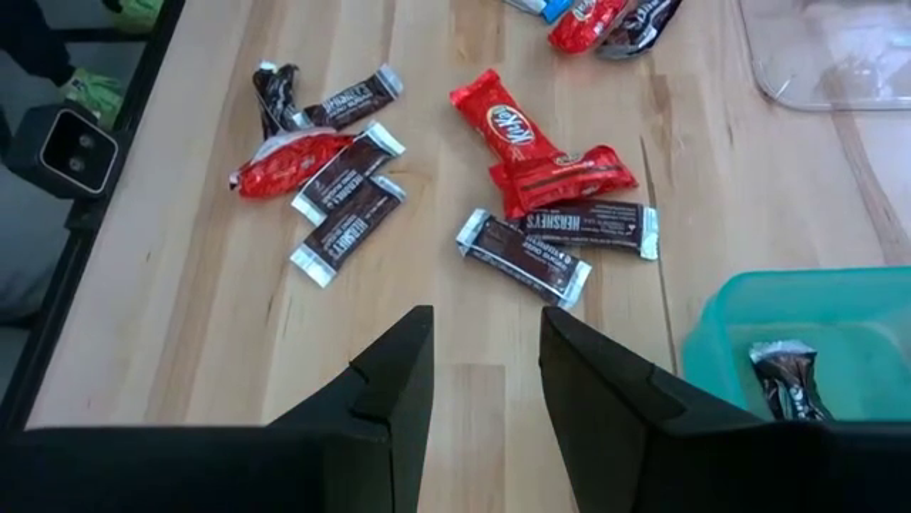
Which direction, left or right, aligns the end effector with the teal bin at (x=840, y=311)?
right
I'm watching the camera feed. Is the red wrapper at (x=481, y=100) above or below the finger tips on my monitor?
above
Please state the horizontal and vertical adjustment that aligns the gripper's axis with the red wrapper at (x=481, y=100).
0.3 in right / 1.7 in up
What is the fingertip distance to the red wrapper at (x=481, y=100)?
about 8.9 in
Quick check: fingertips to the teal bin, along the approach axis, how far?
about 4.3 in
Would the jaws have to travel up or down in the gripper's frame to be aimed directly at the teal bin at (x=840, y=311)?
down
